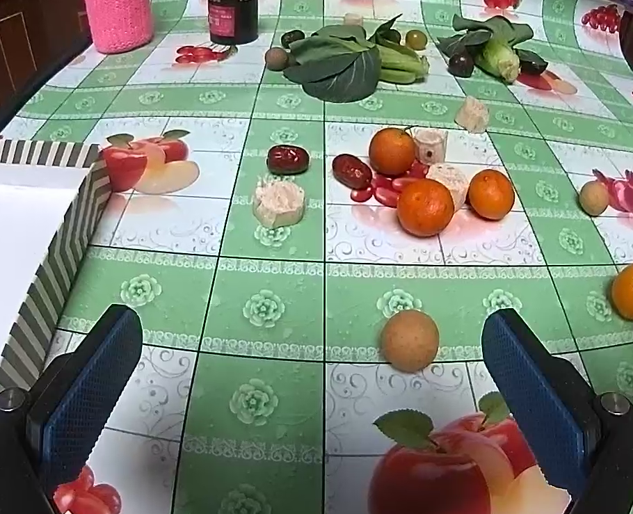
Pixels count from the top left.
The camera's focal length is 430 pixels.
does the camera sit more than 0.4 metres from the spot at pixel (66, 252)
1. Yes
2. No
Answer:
2. No
